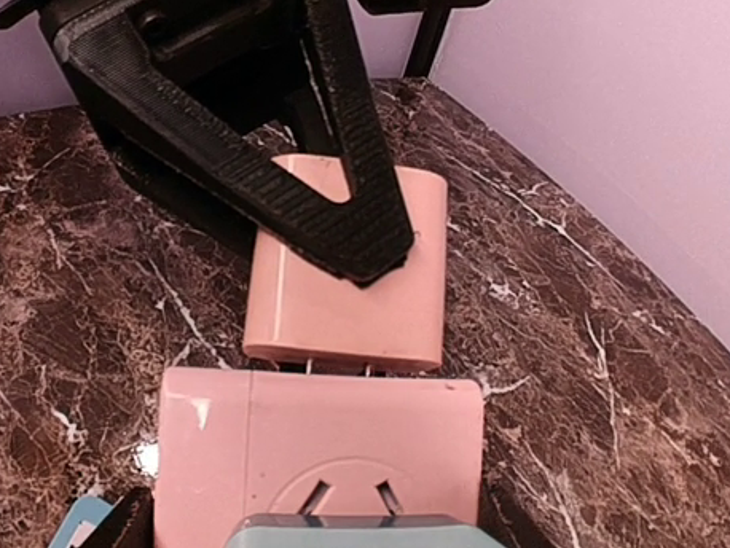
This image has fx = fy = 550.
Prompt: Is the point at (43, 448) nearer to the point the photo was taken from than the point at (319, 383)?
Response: nope

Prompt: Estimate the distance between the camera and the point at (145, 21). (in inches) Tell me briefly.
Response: About 3.8 inches from the camera.

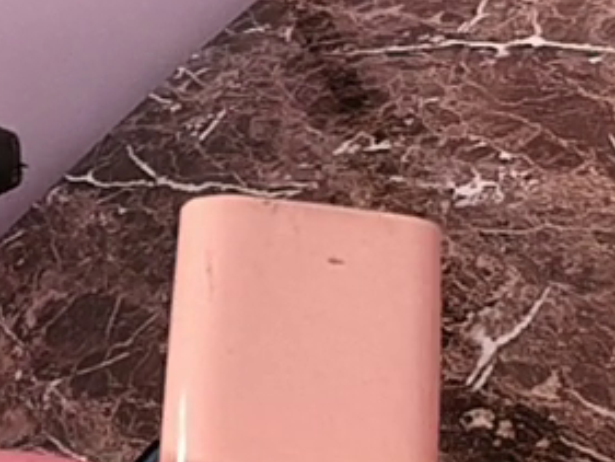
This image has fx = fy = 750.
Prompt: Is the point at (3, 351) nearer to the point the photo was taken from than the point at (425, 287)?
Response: nope

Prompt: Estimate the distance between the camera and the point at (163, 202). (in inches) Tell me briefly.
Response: About 23.0 inches from the camera.

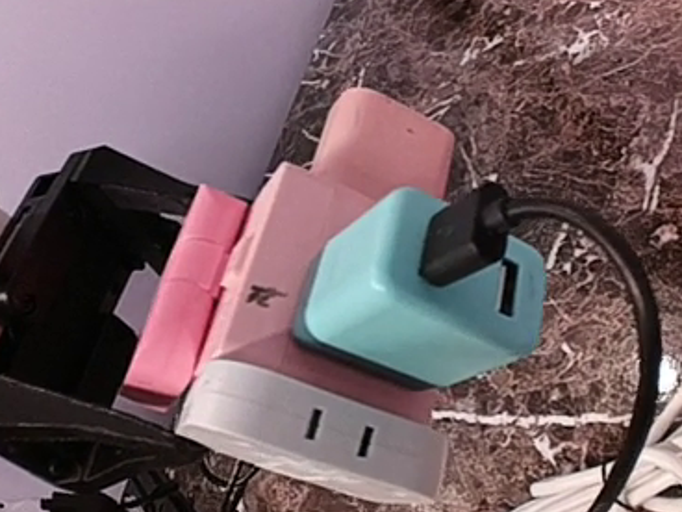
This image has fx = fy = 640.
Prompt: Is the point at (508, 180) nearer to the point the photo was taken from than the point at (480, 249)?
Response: nope

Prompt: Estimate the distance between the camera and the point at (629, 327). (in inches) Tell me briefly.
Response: About 12.1 inches from the camera.

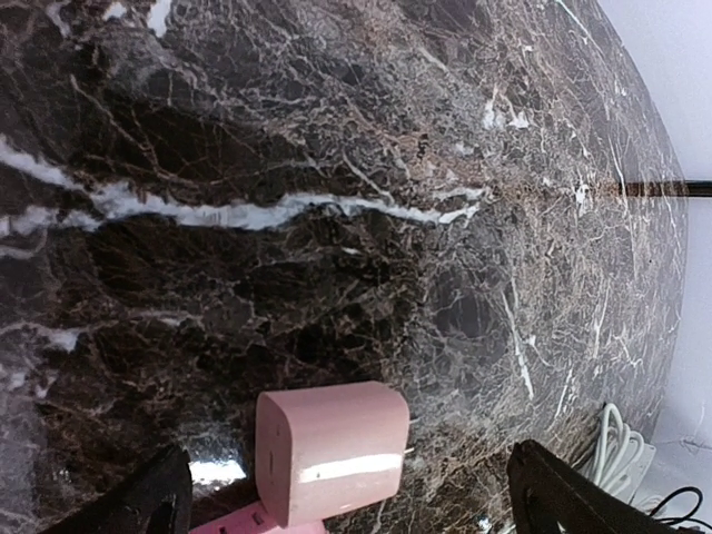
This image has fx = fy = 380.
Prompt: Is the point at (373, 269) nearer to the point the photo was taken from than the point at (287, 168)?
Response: nope

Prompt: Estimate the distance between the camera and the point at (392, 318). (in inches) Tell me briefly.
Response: About 5.6 inches from the camera.

